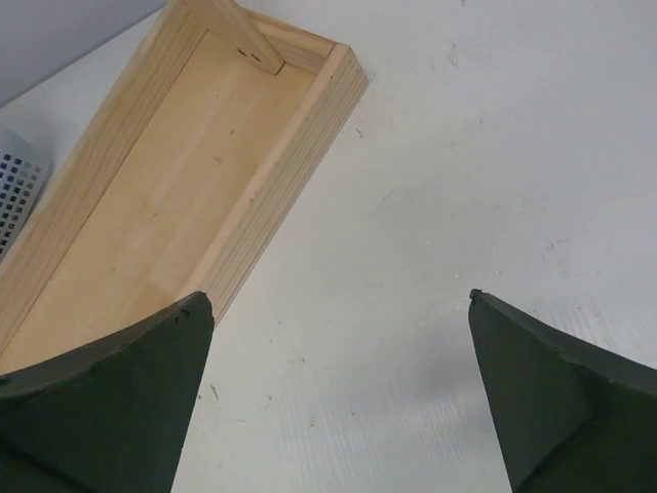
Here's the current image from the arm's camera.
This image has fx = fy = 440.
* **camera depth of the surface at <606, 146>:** 32.9 cm
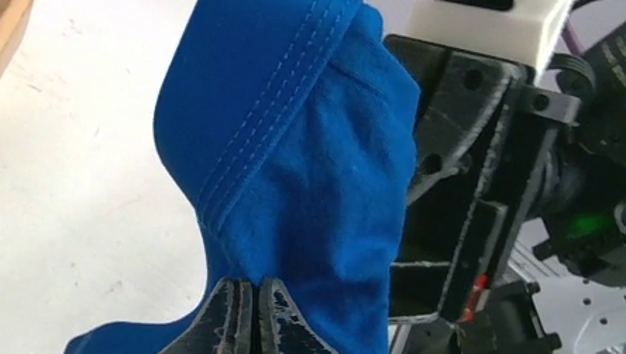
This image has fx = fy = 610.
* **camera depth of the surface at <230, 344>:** 10.2 cm
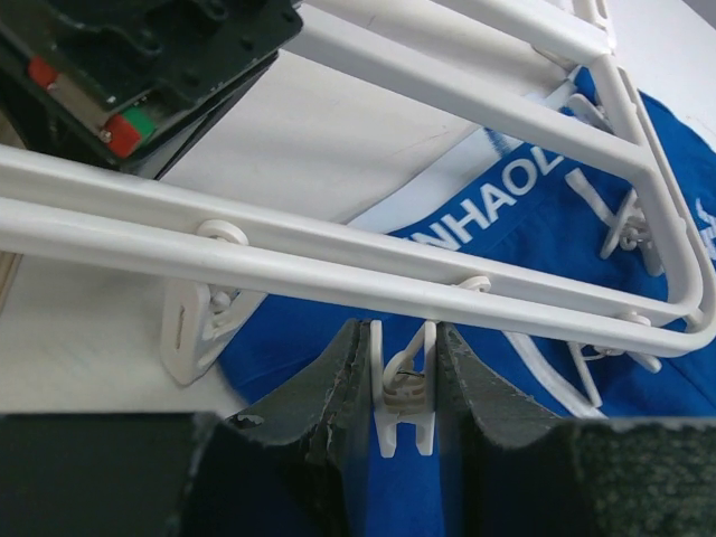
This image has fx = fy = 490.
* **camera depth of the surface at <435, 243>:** 21.8 cm
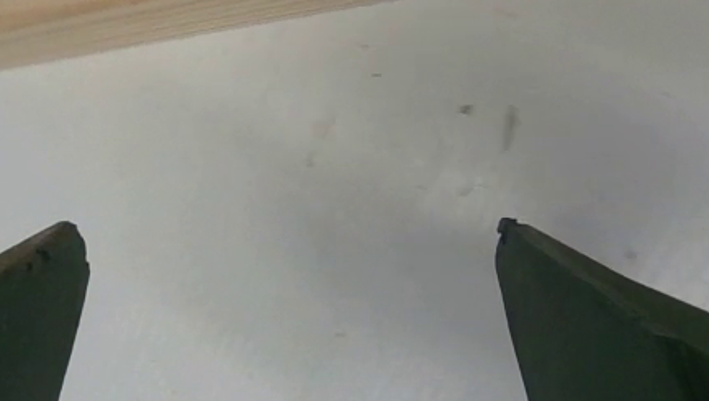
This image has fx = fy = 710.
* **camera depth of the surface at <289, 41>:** 27.0 cm
